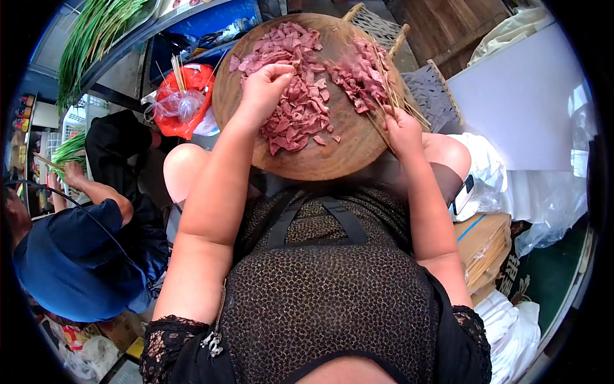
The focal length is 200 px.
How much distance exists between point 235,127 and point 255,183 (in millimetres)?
542

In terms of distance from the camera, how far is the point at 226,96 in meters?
0.405

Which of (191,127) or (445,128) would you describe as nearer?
(191,127)

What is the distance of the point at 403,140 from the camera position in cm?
30.6

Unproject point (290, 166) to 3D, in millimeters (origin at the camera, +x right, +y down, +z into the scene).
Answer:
(-30, -42, 423)

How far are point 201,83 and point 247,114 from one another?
1.366ft

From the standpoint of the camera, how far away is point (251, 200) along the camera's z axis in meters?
0.369

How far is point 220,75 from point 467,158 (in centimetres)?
63.8

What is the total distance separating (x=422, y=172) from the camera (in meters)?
0.290

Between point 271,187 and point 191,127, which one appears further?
point 271,187

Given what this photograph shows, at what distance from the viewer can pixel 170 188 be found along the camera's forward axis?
286 mm

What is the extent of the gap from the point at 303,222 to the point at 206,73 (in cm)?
54.5

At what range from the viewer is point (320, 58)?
0.404m

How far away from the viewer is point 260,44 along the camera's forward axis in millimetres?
384

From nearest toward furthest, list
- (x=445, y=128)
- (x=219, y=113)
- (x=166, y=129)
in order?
(x=219, y=113) < (x=166, y=129) < (x=445, y=128)

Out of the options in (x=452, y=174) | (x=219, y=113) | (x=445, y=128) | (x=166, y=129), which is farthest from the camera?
(x=445, y=128)

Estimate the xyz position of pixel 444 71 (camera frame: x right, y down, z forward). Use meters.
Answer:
(0.628, -0.511, 0.596)

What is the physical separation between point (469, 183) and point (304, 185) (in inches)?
24.27

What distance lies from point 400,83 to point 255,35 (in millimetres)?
392

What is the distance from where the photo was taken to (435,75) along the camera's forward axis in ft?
1.684

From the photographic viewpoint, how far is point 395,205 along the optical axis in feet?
1.313

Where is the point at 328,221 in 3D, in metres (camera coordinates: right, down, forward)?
(0.040, 0.060, 0.323)
